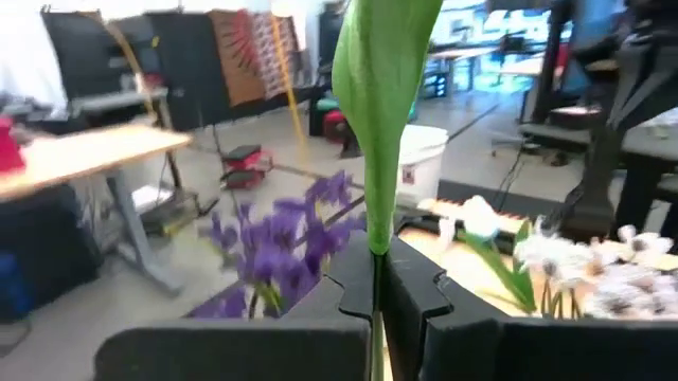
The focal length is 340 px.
**Report the depth value at the broad green leaf at column 381, row 96.**
0.08 meters.

**What distance separates the surface at column 418, row 195 from the camera?**
2.68 meters.

**So how far away from us is the surface at column 439, row 157 in this picture?**
2.58 meters.

**Work out whether the surface at column 60, row 121 or the surface at column 20, row 336 is the more distant one.**
The surface at column 60, row 121.

**Check if the surface at column 616, row 57 is closer to camera than the surface at column 34, row 101.**
Yes.

**How much distance separates the camera from the surface at column 650, row 124?**
1.11 meters.

**distance the broad green leaf at column 381, row 96 and the surface at column 20, row 336**
2.51 meters.

